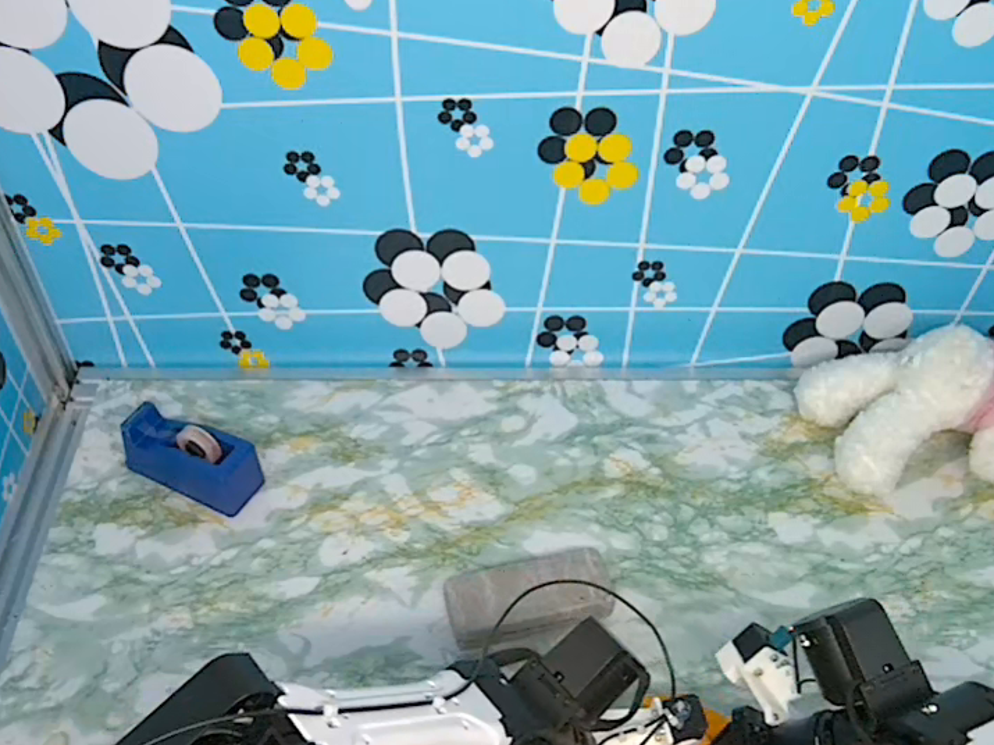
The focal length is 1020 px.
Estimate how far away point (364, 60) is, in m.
0.97
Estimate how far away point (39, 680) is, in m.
0.98
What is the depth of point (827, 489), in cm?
111.7
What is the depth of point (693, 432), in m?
1.17
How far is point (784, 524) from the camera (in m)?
1.09
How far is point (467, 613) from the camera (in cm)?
98.4
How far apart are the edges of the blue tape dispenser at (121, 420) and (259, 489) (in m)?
0.17
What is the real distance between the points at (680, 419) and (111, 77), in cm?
69.8
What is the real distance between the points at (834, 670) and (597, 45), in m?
0.61
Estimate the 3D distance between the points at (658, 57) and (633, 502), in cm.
45.0
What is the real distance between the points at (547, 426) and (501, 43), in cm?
42.1
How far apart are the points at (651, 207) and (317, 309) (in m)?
0.40
